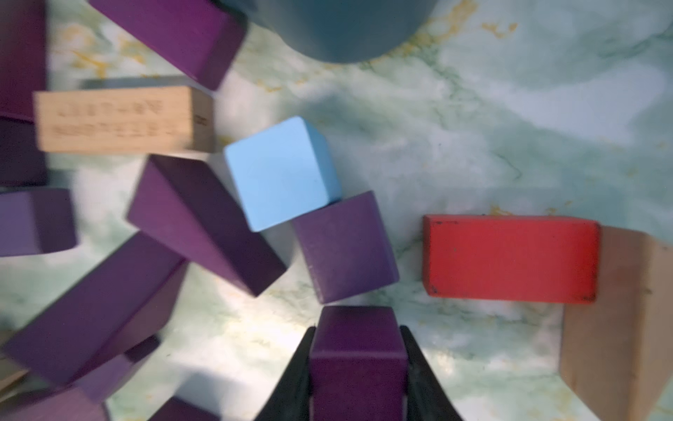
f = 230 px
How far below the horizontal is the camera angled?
about 81 degrees
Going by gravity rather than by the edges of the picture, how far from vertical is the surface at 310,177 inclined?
about 87 degrees
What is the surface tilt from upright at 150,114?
about 86 degrees
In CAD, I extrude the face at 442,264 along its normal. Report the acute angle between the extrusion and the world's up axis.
about 2 degrees
